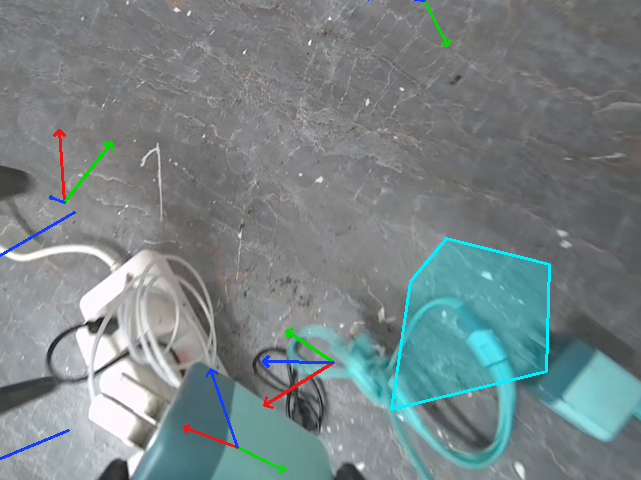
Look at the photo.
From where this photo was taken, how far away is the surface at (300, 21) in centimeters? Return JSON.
{"estimate_cm": 34.2}
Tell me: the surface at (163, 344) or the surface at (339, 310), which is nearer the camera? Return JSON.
{"estimate": "surface at (163, 344)"}
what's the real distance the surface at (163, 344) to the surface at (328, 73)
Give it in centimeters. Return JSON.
{"estimate_cm": 24.6}
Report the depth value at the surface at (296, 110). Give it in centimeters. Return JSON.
{"estimate_cm": 32.8}
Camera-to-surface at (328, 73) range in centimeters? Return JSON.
{"estimate_cm": 33.2}
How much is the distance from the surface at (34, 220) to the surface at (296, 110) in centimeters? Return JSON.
{"estimate_cm": 27.6}
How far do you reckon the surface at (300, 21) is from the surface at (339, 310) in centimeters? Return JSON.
{"estimate_cm": 23.7}
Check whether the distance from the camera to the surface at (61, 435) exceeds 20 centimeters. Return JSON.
{"estimate": true}
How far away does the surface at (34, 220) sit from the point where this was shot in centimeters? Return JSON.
{"estimate_cm": 32.4}
